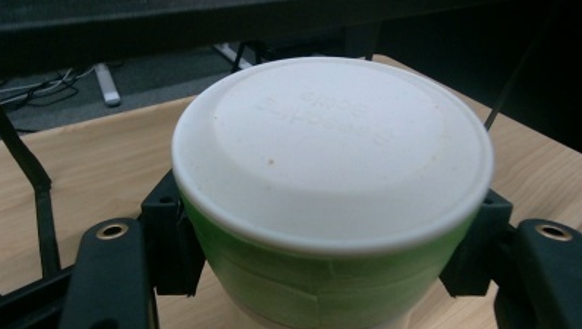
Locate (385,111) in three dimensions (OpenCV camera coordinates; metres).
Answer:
(0.022, -0.012, 0.076)

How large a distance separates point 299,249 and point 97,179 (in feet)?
0.931

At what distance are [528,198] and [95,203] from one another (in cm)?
40.1

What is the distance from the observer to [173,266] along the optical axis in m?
0.079

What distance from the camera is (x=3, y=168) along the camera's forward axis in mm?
276

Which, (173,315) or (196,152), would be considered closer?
(196,152)

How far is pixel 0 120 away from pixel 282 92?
23.2cm

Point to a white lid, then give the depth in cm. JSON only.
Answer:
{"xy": [332, 139], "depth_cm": 6.9}

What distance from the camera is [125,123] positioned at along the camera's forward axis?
33.5 cm

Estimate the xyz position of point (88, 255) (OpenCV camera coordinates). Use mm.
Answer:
(-40, 18, 62)

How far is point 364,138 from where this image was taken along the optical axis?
70 millimetres

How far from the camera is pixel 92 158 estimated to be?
0.968ft

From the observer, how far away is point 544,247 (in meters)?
0.064

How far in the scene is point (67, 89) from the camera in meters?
1.388

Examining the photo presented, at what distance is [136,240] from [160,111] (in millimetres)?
319

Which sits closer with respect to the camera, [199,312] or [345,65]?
[345,65]

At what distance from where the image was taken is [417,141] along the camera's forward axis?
69mm

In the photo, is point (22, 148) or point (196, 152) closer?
point (196, 152)
